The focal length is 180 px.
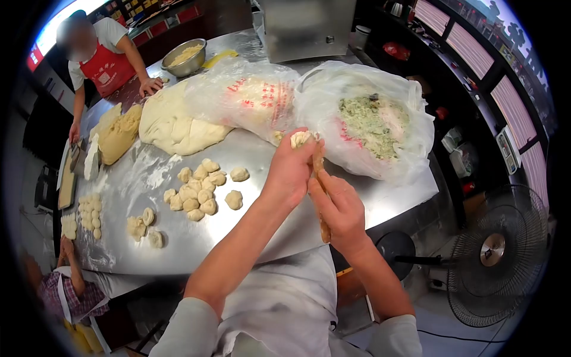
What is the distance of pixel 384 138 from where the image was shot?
0.425 metres

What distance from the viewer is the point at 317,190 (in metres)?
0.282

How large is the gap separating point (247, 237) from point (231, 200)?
0.758 ft

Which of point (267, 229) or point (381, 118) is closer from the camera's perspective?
point (267, 229)

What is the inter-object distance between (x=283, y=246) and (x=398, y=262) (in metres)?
1.217

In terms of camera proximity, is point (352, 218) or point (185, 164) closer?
point (352, 218)

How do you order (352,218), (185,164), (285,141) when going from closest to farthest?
(352,218) → (285,141) → (185,164)

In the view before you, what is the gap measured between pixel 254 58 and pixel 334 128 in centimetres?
59.0

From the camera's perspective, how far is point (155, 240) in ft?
1.420

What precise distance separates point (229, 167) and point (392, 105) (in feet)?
1.743

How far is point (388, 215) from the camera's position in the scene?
46.1 centimetres

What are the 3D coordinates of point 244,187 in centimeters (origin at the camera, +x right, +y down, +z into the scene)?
(-10.6, 3.9, 50.8)

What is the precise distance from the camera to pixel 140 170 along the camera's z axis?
1.772ft

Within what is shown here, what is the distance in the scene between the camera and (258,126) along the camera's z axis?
50.9cm

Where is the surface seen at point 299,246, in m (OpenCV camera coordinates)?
(0.044, 0.191, 0.451)

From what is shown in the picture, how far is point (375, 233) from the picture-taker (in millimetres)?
1235

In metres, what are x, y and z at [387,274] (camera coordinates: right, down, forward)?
(0.206, 0.197, 0.275)

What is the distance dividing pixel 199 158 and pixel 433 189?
2.633 feet

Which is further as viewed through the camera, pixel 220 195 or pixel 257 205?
pixel 220 195

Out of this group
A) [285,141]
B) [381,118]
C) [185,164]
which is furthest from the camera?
[185,164]

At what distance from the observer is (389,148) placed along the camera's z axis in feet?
1.393

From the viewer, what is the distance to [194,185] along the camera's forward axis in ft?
1.575

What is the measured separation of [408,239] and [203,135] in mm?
1641
